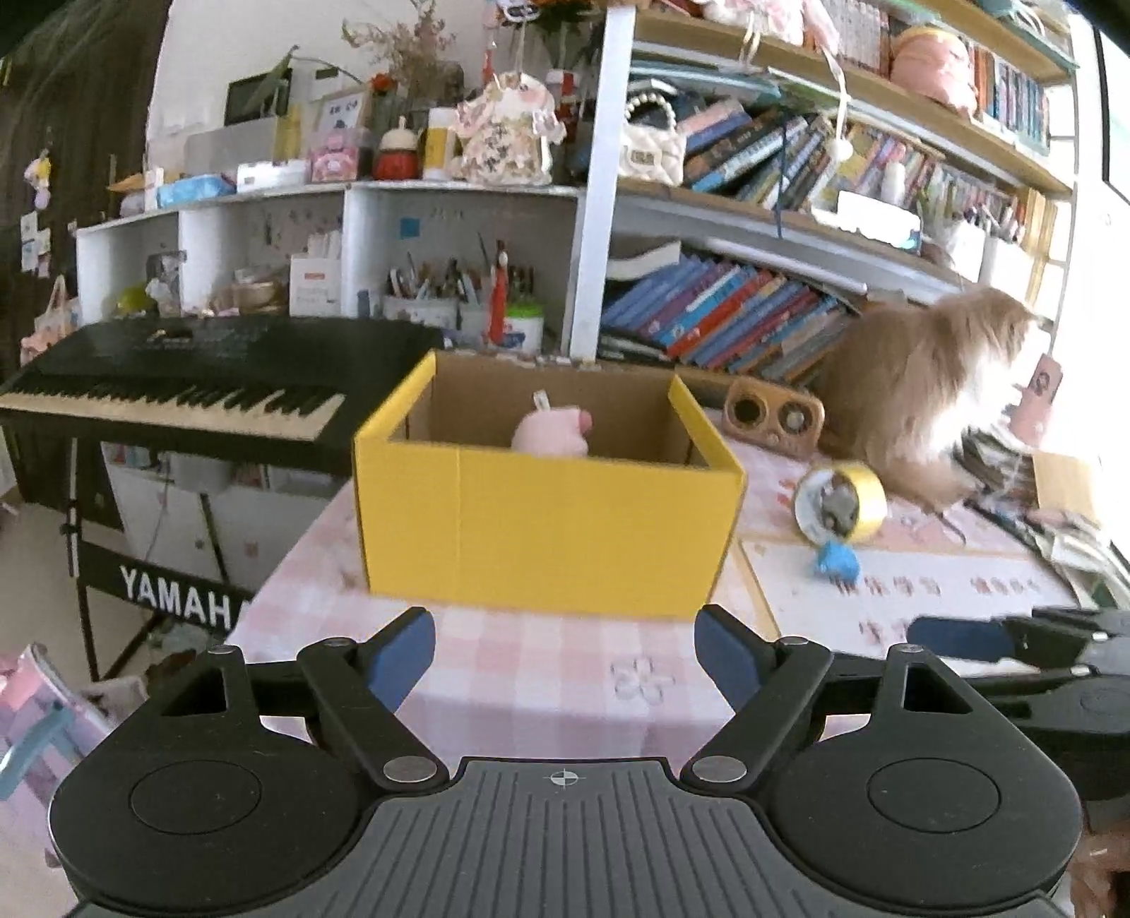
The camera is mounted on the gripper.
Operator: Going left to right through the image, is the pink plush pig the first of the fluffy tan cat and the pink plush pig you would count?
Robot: yes
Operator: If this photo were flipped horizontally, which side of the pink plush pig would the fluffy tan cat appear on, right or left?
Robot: left
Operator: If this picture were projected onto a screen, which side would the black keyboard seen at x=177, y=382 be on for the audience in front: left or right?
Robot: left
